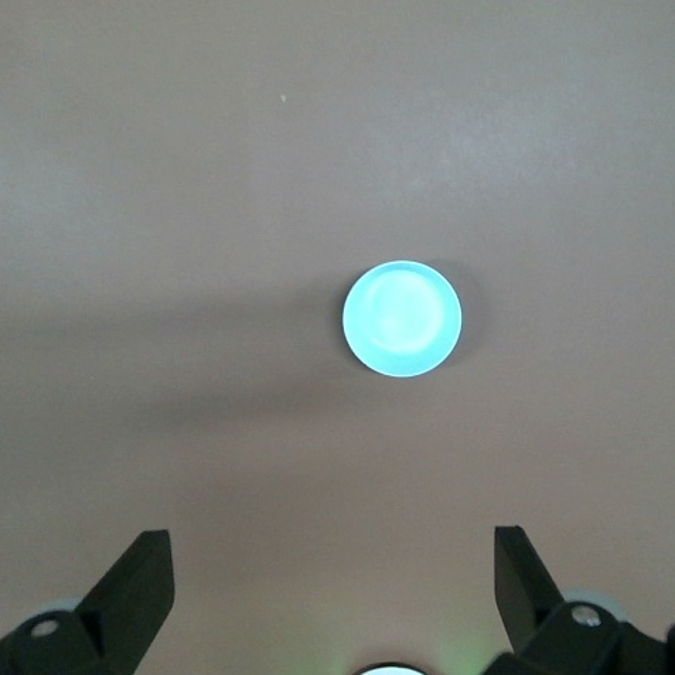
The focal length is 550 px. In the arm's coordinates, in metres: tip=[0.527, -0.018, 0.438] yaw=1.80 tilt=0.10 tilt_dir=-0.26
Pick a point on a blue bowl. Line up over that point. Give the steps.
Blue bowl: at (402, 307)
Going straight down, the gripper lands at: (375, 309)
Gap right in the image ≈ 0.029 m
Gap up in the image ≈ 0.001 m
Image right, in the arm's axes = (cos(yaw), sin(yaw)) = (cos(1.80), sin(1.80)) = (-0.227, 0.974)
Image up, in the arm's axes = (-sin(yaw), cos(yaw)) = (-0.974, -0.227)
Move = gap right × image right + gap up × image up = 0.029 × (-0.227, 0.974) + 0.001 × (-0.974, -0.227) = (-0.008, 0.028) m
Goal = tip + move = (0.527, -0.018) + (-0.008, 0.028) = (0.519, 0.010) m
Distance to move = √((-0.008)² + 0.028²) = 0.029 m
Lined up already (within 0.02 m)? 0.029 ≥ 0.02, so no
